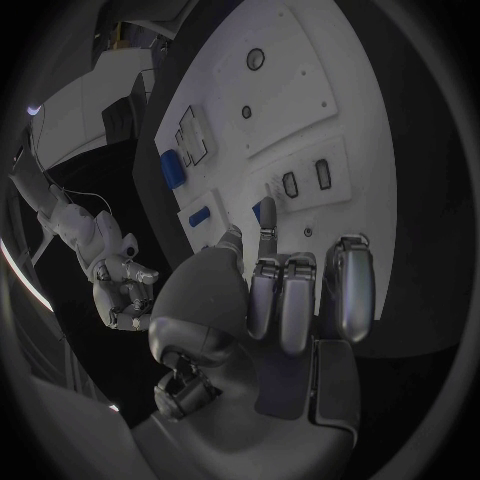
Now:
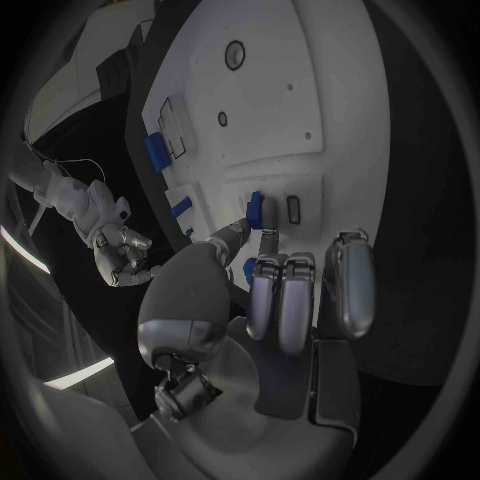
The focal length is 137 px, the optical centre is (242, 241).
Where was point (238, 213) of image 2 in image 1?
hidden
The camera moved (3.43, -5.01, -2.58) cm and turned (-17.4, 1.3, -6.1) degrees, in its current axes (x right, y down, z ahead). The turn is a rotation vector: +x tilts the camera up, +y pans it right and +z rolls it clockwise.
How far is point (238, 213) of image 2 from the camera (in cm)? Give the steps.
In image 1: hidden, so can't triangulate
Depth ≈ 16.7 cm
